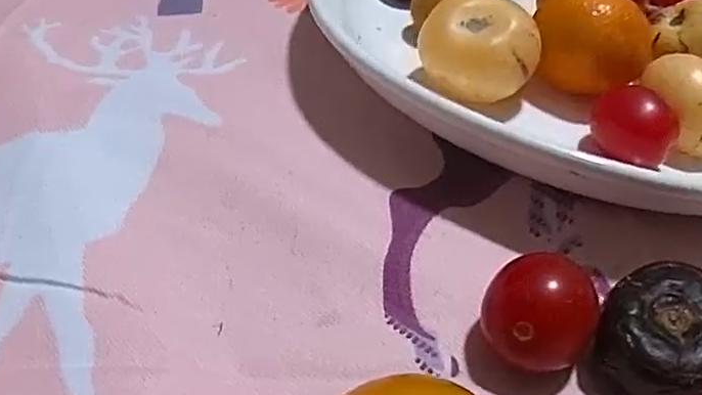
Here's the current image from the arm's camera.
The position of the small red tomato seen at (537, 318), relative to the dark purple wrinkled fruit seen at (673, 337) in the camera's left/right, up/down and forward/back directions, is 1.4 inches left, 0.2 inches up and 0.0 inches back.
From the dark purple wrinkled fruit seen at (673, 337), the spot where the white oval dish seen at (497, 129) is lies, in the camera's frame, 1.6 inches left, 2.2 inches up and 1.0 inches forward.
